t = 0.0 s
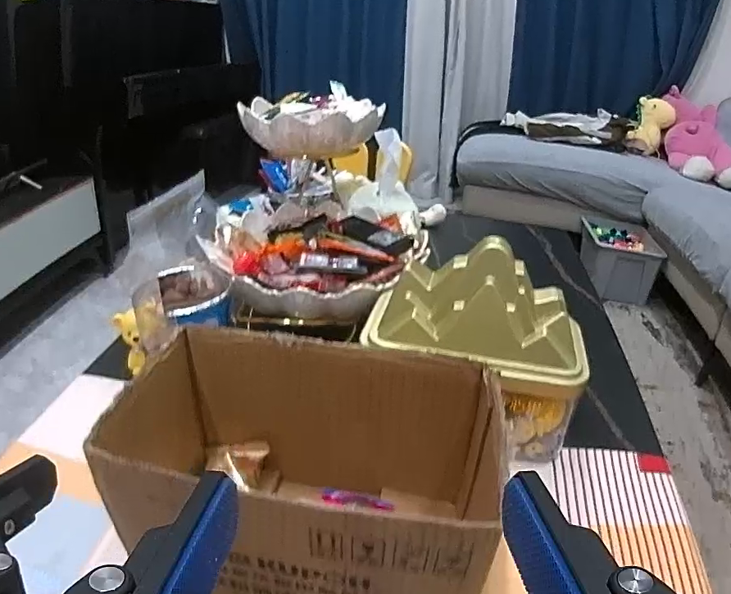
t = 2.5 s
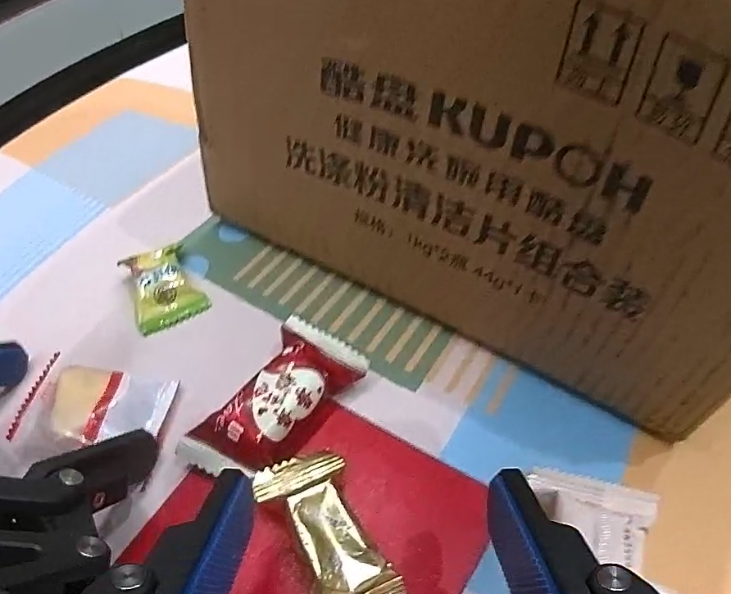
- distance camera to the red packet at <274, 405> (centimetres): 15
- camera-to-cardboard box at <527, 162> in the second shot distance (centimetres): 13
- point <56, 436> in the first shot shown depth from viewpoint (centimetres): 45
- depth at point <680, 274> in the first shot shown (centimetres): 139
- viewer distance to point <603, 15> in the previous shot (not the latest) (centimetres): 215
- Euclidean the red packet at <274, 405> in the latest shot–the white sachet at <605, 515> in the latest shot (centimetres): 11
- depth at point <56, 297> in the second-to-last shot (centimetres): 161
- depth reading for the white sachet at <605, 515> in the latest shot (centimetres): 13
